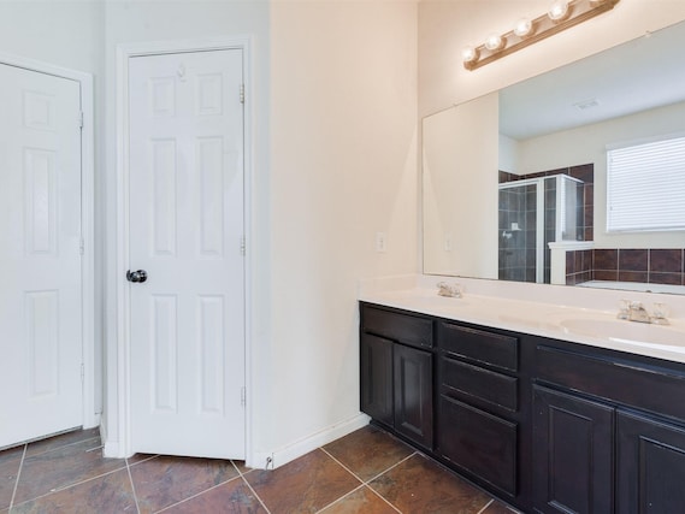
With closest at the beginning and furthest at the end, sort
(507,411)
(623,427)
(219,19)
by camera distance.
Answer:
(623,427) < (507,411) < (219,19)

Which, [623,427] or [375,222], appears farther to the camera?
[375,222]

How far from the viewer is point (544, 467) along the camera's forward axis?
1.29 metres

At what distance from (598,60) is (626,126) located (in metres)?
0.34

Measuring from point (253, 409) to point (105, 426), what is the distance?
912 millimetres

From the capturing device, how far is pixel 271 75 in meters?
1.71

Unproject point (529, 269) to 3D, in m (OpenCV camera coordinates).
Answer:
(0.98, 0.06, 1.84)

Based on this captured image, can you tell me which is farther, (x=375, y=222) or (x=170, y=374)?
(x=375, y=222)

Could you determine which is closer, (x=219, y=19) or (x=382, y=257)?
(x=219, y=19)

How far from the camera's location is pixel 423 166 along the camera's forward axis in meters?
2.37

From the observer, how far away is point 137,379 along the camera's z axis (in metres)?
1.79

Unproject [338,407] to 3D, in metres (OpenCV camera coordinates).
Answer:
(-0.02, 0.87, 2.03)

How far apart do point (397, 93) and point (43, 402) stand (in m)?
2.80

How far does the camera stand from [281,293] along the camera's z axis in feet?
5.83

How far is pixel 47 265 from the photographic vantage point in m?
1.98

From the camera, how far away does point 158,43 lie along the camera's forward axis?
68.0 inches

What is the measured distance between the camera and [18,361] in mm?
1925

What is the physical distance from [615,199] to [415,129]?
1.24 metres

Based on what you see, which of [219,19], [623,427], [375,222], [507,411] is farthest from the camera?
[375,222]

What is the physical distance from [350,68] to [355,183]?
66cm

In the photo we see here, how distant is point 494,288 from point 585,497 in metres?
1.03

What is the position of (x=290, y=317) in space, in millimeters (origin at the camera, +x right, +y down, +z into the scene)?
(-267, 312, 1817)

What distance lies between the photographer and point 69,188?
203 centimetres
